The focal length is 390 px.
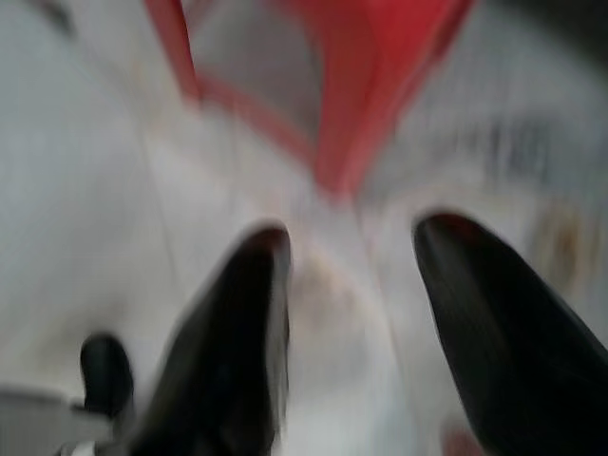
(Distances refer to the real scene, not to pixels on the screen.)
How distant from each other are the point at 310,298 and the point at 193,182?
0.28 metres

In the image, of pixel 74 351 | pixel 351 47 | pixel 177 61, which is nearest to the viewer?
pixel 351 47

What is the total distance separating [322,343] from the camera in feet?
2.12

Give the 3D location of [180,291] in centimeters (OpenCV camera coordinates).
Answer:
(-20.5, 11.6, 64.5)

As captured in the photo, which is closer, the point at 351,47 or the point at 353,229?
the point at 351,47

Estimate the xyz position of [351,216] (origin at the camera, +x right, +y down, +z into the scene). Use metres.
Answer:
(0.084, -0.011, 0.652)

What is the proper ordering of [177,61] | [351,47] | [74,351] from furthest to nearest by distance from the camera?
[74,351], [177,61], [351,47]

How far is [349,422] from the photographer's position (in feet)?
2.12

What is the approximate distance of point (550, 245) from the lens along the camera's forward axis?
67.0 centimetres

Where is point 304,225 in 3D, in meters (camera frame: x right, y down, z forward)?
(0.003, 0.005, 0.651)

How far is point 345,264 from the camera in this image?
0.65 meters

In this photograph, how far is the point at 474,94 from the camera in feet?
2.24

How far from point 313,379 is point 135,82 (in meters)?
0.59

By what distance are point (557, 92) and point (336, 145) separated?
0.57 m

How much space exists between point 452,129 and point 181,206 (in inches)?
19.12

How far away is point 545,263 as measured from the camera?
0.67m

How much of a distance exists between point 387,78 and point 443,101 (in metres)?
0.47

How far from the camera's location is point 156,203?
648mm

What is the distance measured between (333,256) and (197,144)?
30.0 cm

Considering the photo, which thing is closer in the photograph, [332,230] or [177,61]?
[177,61]

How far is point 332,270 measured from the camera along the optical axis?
2.134 feet

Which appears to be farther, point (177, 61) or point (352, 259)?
point (352, 259)

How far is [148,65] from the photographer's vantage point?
0.65m
